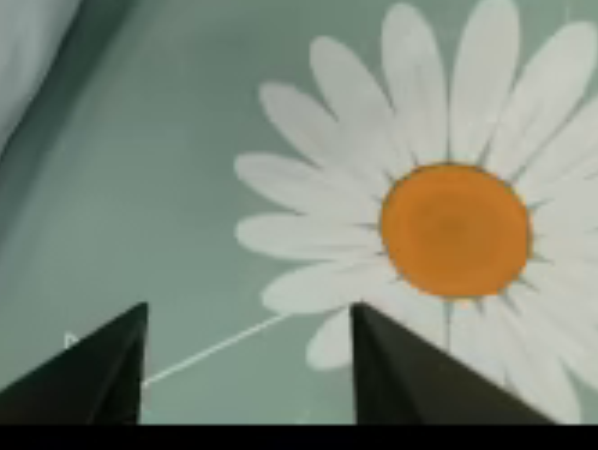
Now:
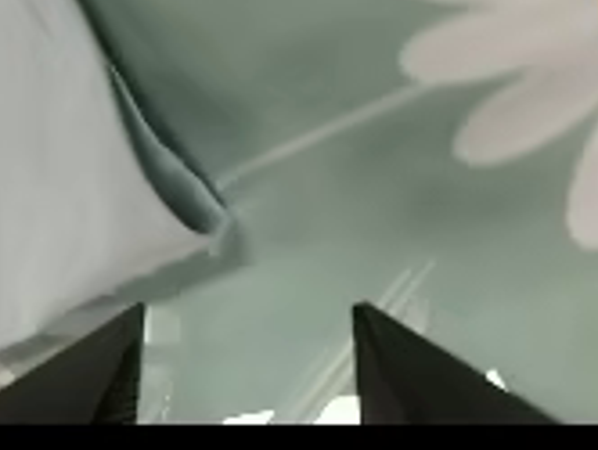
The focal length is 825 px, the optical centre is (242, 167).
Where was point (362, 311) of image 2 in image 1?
on the gripper
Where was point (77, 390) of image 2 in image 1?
on the gripper
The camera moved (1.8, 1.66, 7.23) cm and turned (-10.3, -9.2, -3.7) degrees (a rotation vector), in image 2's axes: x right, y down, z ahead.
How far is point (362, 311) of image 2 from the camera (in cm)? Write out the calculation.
Match in image 1: it moves with the camera, so can't triangulate
Depth by eye: about 18.9 cm
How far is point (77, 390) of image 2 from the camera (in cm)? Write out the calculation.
Match in image 1: it moves with the camera, so can't triangulate
Depth by eye: about 14.2 cm
